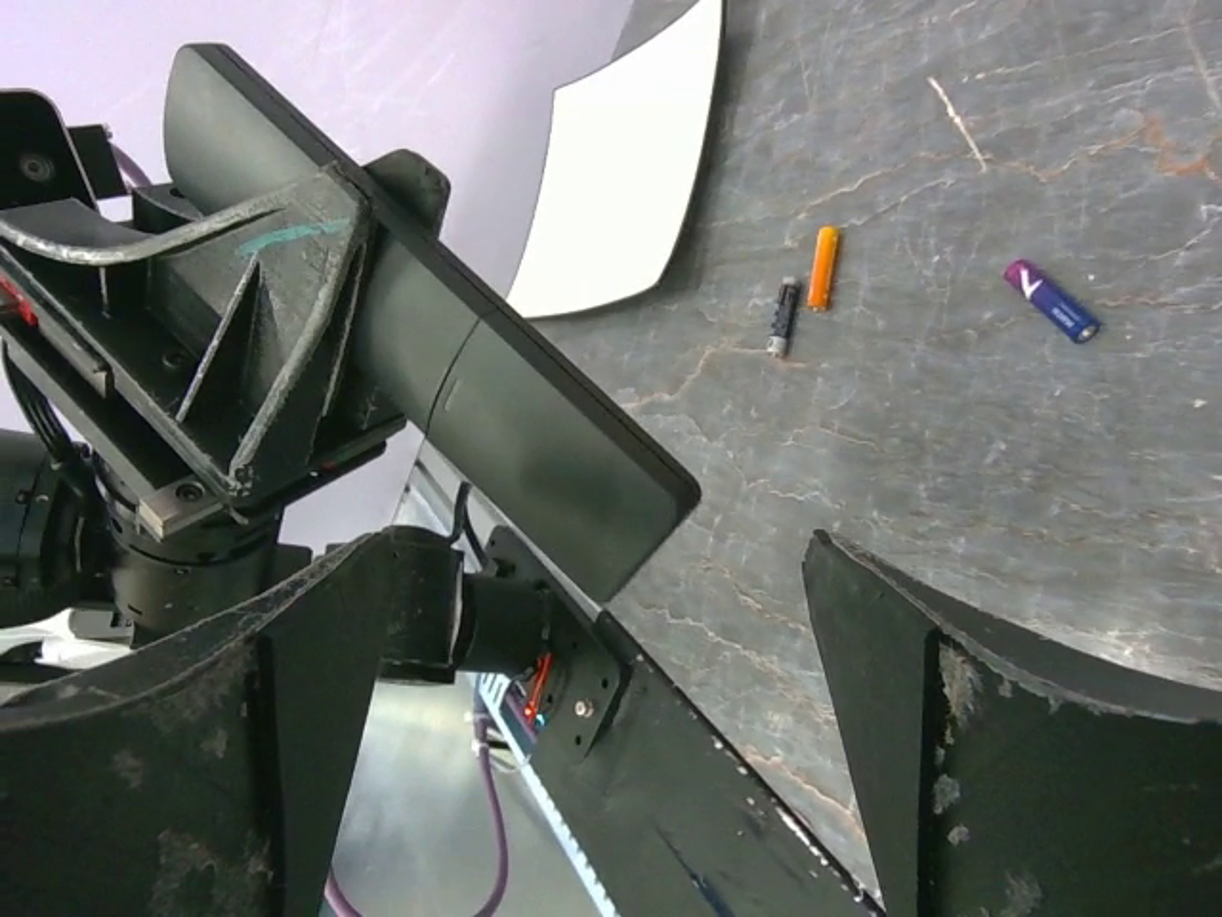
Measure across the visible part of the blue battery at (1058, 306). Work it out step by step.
Actual size ≈ 4.4 cm
Edges: (1010, 264), (1093, 337)
Size in the image = √((1093 − 1010)² + (337 − 264)²) = 111 px
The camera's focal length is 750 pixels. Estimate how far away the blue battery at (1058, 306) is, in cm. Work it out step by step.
Depth = focal length × actual size ÷ size in the image = 750 × 4.4 ÷ 111 = 29.7 cm
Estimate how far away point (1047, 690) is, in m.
0.074
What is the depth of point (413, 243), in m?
0.151
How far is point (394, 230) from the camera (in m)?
0.150
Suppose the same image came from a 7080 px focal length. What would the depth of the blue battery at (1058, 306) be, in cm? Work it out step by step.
Depth = focal length × actual size ÷ size in the image = 7080 × 4.4 ÷ 111 = 280.6 cm
